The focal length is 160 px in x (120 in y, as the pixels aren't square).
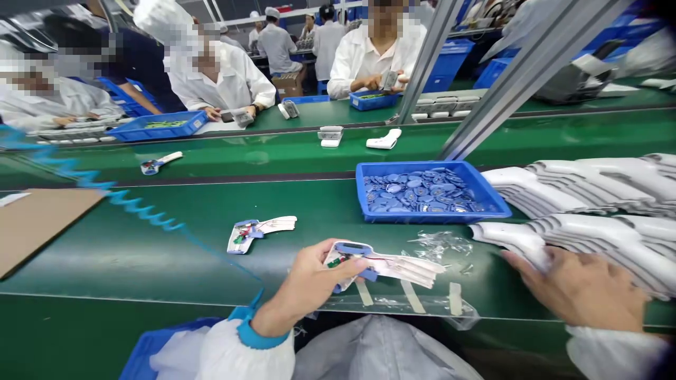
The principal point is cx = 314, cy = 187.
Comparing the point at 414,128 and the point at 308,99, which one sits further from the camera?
the point at 308,99

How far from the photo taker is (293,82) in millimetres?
2428

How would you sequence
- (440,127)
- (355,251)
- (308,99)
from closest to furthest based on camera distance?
1. (355,251)
2. (440,127)
3. (308,99)

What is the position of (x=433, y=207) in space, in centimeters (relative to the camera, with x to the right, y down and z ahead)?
(24.1, 5.3, 33.5)

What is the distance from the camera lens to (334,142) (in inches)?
22.94

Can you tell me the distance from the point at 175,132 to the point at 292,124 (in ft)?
1.731

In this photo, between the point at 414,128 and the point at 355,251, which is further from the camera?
the point at 414,128

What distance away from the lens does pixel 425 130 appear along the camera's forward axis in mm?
635

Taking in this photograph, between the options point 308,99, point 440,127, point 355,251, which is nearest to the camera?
point 355,251

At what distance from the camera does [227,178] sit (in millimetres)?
609

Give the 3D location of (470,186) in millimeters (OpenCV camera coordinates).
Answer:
(330, -4, 350)

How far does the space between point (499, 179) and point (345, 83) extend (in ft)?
2.995

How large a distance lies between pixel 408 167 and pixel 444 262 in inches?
10.55

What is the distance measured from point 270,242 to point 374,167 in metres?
0.335

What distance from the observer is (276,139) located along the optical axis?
1.262 meters

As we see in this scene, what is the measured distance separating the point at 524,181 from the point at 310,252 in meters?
0.448

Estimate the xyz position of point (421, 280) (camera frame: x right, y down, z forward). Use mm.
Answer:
(135, 158, 210)

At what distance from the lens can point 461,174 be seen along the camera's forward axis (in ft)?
1.235

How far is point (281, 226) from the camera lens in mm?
367

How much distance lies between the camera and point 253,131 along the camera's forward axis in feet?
2.414

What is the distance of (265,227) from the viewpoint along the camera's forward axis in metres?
0.366

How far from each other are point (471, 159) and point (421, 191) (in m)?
0.813
